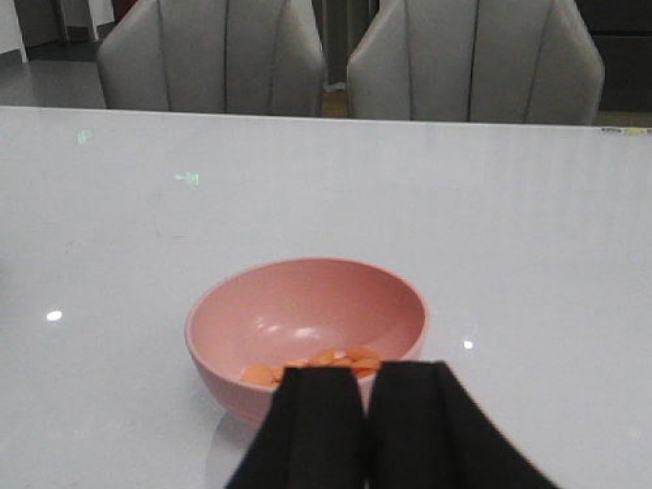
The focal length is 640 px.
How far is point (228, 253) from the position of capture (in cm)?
55.7

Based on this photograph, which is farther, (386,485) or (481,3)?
(481,3)

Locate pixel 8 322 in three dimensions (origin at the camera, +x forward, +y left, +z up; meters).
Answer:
(0.473, 0.226, -0.056)

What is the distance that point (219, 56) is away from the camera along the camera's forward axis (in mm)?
1380

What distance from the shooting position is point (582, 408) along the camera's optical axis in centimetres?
36.7

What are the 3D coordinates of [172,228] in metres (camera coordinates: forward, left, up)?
(0.604, 0.142, 0.015)

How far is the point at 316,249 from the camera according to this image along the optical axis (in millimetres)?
557

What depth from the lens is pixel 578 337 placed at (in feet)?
1.41

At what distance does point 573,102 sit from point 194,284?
891mm

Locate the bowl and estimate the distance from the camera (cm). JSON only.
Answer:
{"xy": [309, 331], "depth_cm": 42.8}

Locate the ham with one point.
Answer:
[314,364]

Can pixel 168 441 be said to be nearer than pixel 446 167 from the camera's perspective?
Yes

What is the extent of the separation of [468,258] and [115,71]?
1017 mm

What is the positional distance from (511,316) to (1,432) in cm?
33.0

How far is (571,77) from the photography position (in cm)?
114.2

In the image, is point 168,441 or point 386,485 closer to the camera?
point 386,485

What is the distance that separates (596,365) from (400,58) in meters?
0.95

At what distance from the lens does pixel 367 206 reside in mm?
634

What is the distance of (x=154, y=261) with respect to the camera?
1.803 ft
